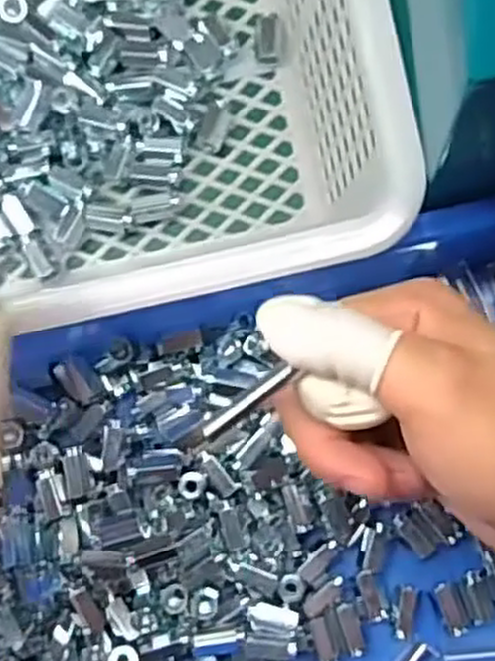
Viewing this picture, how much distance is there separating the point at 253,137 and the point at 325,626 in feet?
0.724

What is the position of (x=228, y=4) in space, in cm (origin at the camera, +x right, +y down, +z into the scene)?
(-0.8, -15.1, 38.4)

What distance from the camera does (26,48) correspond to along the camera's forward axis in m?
0.381

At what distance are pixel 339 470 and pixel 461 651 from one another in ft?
0.466

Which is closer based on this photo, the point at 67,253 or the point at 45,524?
the point at 45,524

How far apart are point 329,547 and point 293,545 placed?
0.052 ft

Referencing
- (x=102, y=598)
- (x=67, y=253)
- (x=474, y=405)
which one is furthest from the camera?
(x=67, y=253)

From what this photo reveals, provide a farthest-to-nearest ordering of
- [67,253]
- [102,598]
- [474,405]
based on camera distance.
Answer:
1. [67,253]
2. [102,598]
3. [474,405]

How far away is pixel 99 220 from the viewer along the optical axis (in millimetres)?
375

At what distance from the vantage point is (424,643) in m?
0.324

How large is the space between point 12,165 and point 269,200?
117 millimetres

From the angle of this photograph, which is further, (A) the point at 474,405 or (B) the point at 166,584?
(B) the point at 166,584

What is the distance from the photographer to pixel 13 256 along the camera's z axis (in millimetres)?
375

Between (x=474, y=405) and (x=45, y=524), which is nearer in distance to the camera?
(x=474, y=405)

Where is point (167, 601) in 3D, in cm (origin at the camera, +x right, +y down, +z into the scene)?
(-3.3, 11.3, 32.7)

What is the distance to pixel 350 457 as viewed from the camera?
23.8cm

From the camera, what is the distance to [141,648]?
0.328 m

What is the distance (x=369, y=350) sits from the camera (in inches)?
8.53

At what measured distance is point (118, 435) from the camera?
1.114ft

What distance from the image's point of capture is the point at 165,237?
1.216ft

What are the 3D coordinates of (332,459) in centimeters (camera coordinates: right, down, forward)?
(2.6, 3.9, 23.8)

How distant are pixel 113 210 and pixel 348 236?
0.449 feet

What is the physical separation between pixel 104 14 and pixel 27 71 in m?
0.044
